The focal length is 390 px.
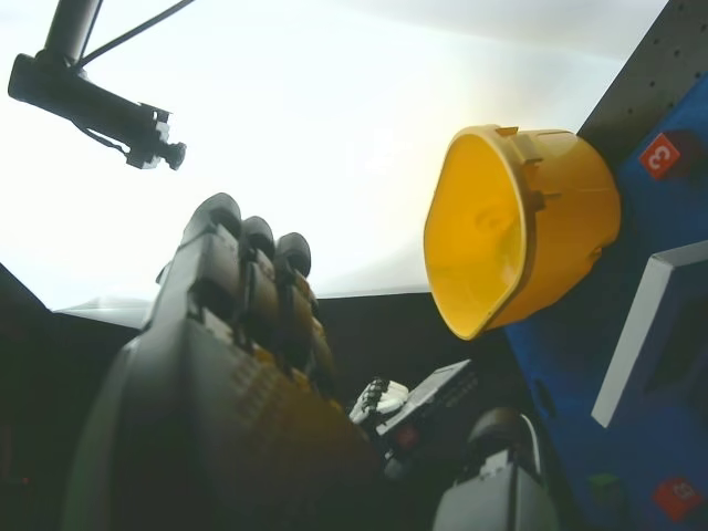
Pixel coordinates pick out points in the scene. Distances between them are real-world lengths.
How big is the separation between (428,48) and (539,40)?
0.388 ft

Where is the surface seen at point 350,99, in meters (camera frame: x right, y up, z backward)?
(-0.015, 0.233, -0.437)

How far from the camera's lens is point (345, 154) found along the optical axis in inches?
19.77

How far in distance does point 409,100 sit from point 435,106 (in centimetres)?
3.3

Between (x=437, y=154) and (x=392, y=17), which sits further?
(x=437, y=154)

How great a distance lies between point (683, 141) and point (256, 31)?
1.339 feet

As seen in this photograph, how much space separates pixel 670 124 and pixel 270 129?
41.4 centimetres

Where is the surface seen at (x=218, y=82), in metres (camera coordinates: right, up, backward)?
(-0.156, 0.237, -0.404)

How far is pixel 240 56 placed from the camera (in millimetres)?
385

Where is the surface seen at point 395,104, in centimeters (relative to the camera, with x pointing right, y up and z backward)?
(3.8, 23.2, -44.8)

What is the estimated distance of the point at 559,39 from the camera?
39.0 cm

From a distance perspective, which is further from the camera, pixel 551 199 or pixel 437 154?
pixel 437 154

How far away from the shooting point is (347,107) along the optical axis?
1.463 ft

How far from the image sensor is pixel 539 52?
1.319 ft

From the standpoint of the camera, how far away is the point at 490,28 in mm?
381

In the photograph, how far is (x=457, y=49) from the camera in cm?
39.7

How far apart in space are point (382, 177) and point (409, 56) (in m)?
0.168

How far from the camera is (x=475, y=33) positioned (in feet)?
1.261

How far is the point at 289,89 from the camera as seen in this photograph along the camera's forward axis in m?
0.420

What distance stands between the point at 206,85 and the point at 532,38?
0.353 meters
